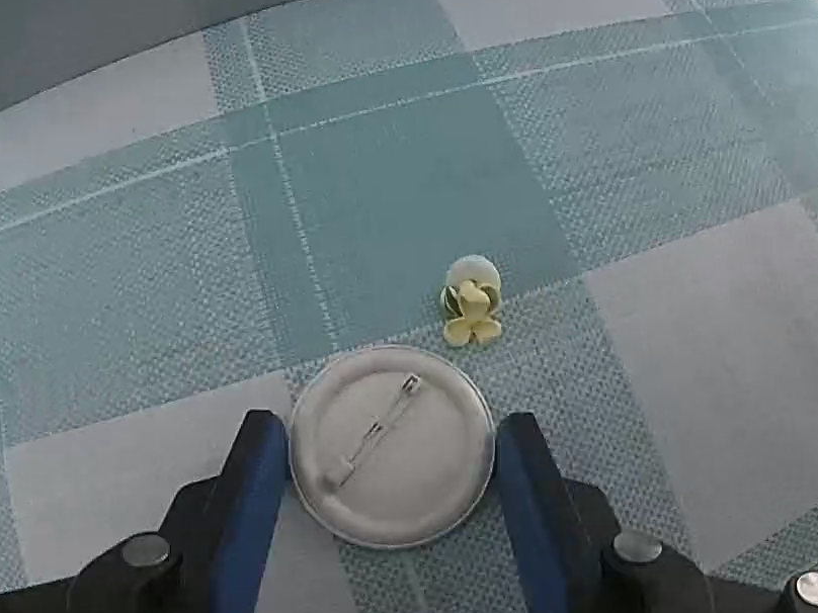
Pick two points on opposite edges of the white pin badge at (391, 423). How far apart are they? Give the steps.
Physical span ≈ 4.2 cm
Opposite edges: (391, 345), (391, 550)
Span in pixels = 550 - 345 = 205 px
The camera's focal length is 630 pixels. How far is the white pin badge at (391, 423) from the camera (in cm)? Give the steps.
Depth = focal length · physical span / span in pixels = 630 · 4.2 / 205 = 12.9 cm
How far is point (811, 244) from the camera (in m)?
0.141
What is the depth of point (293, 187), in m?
0.148
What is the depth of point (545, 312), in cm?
13.5
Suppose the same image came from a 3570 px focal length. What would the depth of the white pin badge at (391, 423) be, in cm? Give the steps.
Depth = focal length · physical span / span in pixels = 3570 · 4.2 / 205 = 73.1 cm
